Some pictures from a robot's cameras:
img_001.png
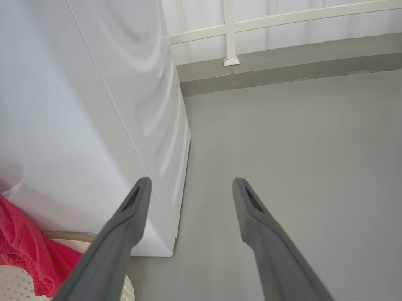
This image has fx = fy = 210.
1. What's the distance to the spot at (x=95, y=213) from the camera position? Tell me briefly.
The spot at (x=95, y=213) sits about 30.8 centimetres away.
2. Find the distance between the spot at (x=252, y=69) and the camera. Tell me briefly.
100.0 centimetres.
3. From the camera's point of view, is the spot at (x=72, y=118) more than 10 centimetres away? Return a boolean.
True
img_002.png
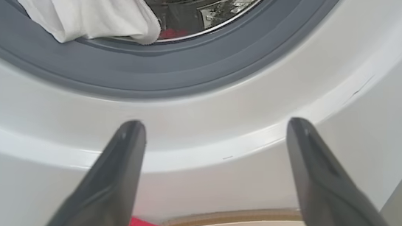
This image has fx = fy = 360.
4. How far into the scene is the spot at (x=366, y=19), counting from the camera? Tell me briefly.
Somewhere near 29.1 centimetres.
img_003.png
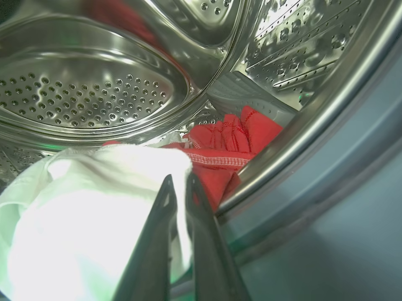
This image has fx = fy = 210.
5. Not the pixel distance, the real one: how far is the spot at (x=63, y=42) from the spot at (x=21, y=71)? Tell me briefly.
I'd say 7.7 centimetres.
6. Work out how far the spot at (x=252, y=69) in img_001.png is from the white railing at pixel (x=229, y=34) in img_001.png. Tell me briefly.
My estimate is 19.7 centimetres.
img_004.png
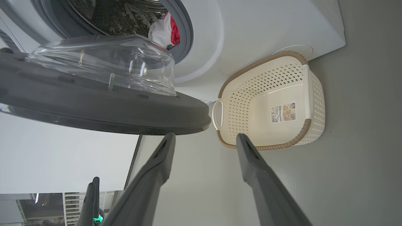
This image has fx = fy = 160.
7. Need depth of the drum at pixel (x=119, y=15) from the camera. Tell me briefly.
Looks like 63.3 centimetres.
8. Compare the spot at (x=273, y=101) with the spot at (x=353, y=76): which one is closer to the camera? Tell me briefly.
The nearer one is the spot at (x=353, y=76).
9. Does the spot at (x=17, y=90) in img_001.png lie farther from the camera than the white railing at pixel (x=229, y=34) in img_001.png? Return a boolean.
False
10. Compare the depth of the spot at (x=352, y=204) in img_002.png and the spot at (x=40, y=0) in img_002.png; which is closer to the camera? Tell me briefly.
That's the spot at (x=352, y=204) in img_002.png.
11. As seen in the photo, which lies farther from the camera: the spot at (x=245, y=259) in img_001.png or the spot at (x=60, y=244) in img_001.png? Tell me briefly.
The spot at (x=245, y=259) in img_001.png is further.
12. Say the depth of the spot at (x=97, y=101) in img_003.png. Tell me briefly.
Somewhere near 33.3 centimetres.
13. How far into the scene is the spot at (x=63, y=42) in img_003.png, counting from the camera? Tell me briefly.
Close to 27.4 centimetres.
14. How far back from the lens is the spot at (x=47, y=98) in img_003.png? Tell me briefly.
30.5 centimetres, roughly.
